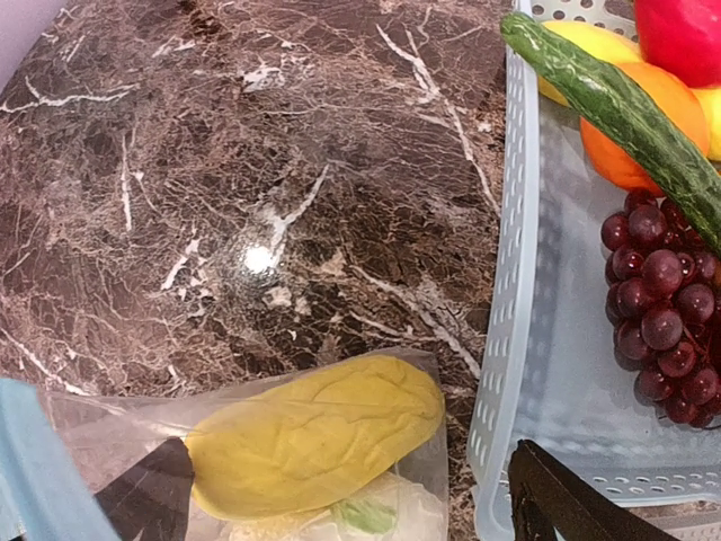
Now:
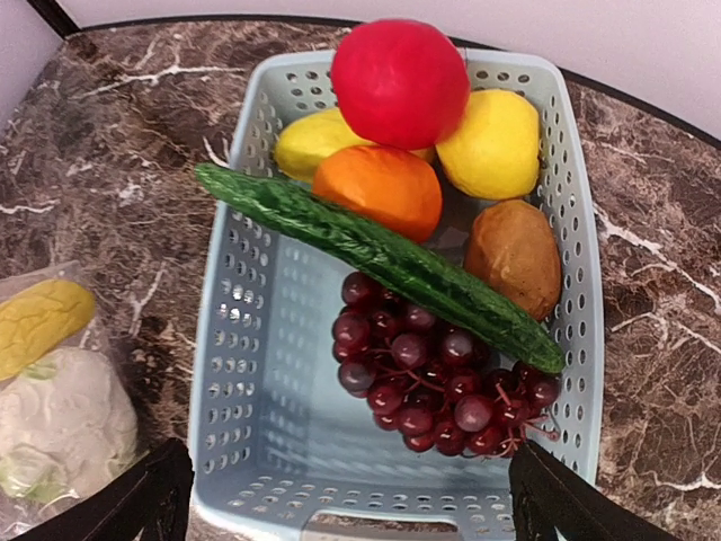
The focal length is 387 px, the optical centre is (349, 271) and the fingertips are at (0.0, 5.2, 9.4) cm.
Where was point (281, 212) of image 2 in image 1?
[632, 106]
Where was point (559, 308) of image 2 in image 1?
out of view
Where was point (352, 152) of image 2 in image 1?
[654, 70]
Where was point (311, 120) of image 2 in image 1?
[570, 26]
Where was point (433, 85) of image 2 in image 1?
out of view
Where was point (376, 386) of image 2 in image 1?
[679, 344]
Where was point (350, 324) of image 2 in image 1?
[670, 262]
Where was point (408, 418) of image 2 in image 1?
[701, 381]
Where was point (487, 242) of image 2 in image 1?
out of view
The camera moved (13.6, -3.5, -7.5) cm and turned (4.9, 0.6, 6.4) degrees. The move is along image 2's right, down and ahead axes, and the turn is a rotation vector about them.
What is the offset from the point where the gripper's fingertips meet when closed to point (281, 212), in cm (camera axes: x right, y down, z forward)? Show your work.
In image 1: (632, 106)
Lens distortion: too large to triangulate
Depth by eye ~ 19.3 cm
Right of the camera = (x - centre x) * depth / focal length = (281 - 349) * 19.3 / 387 = -3.4 cm
Down from the camera = (y - centre y) * depth / focal length = (212 - 271) * 19.3 / 387 = -2.9 cm
From the fingertips = (right, down, depth) - fingertips = (-3.4, -2.9, 19.3) - (0.0, 5.2, 9.4) = (-3.4, -8.1, 9.9) cm
If I closed now, would that point be between the fingertips? no
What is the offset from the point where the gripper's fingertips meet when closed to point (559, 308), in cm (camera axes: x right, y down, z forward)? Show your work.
In image 1: out of view, so can't triangulate
Depth by eye ~ 20.9 cm
Right of the camera ~ 12.6 cm
Down from the camera ~ 2.2 cm
From the fingertips = (right, down, depth) - fingertips = (12.6, 2.2, 20.9) - (0.0, 5.2, 9.4) = (12.6, -3.0, 11.5) cm
If I closed now, would that point be between the fingertips? no
